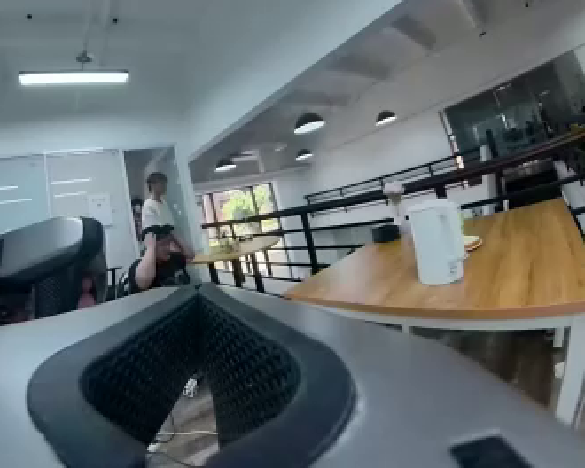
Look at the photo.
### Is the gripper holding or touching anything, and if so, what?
The gripper doesn't appear to be holding anything.

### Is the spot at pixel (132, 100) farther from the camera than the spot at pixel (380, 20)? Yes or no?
Yes

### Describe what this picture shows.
A tilted wide-angle view of a bright indoor space with a wooden table, black railings, hanging lamps and two people in the background, seen past a dark gripper in the foreground.

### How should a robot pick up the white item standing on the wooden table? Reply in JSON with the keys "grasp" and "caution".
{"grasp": "Close the gripper around the handle and lift slowly, keeping it upright.", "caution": "It may hold hot liquid, so avoid tilting it."}

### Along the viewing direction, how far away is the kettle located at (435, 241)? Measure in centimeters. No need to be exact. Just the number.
85

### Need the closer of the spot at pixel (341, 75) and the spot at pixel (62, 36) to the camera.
spot at pixel (62, 36)

